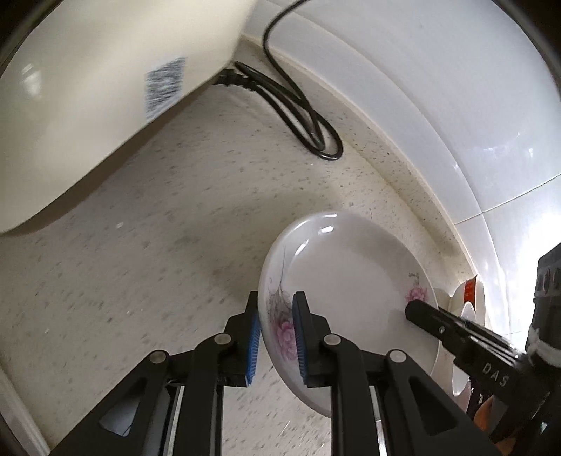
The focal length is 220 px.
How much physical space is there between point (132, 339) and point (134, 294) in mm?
24

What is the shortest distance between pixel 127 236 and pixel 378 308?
171 mm

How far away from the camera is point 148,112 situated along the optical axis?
0.214ft

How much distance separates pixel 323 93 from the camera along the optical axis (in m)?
0.182

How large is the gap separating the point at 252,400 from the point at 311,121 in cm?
23.2

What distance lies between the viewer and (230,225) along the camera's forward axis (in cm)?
12.6

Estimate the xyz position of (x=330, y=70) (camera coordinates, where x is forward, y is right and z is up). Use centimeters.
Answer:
(16.1, 5.1, 16.1)

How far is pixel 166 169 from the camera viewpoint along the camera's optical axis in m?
0.115

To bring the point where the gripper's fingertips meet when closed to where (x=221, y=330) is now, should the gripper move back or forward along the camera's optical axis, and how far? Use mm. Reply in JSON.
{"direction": "back", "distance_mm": 25}

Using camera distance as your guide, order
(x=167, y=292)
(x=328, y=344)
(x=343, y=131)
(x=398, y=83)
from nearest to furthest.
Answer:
1. (x=328, y=344)
2. (x=167, y=292)
3. (x=398, y=83)
4. (x=343, y=131)

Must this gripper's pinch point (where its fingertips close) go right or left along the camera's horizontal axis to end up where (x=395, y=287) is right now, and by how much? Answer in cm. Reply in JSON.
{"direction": "right", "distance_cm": 9.2}

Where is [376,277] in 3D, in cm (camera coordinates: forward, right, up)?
(15.2, 7.5, -3.1)

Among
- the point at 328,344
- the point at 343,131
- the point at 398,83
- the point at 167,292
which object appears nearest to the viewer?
the point at 328,344

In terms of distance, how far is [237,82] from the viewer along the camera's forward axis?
14.9 cm

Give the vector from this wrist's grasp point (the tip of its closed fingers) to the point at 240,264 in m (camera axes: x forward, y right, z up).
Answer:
(-0.009, -0.021, 0.019)

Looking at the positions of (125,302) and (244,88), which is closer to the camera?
(125,302)

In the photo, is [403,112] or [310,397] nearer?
[310,397]

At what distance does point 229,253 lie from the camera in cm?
12.0

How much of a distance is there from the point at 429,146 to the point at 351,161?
0.312 feet

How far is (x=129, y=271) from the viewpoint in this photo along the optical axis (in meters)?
0.092

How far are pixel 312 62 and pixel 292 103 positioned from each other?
0.165 ft

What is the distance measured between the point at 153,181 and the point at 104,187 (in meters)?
0.032

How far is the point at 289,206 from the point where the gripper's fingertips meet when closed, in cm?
5.9

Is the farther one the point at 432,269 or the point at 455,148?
the point at 432,269

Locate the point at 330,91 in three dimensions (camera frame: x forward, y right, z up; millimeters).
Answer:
(176, 52, 145)

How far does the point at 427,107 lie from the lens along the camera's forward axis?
147mm

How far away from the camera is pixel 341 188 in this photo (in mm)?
181
